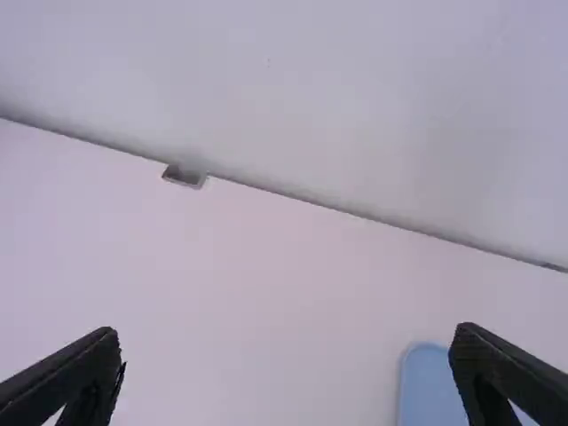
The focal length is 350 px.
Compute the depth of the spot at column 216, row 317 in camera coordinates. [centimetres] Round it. 42 centimetres
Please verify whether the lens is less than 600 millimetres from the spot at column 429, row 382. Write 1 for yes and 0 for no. 1
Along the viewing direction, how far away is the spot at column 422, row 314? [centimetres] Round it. 45 centimetres
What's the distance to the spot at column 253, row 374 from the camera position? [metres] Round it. 0.39 metres
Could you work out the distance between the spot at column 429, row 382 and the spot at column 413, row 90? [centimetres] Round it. 33 centimetres
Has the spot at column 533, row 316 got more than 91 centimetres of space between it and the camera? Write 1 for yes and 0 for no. 0
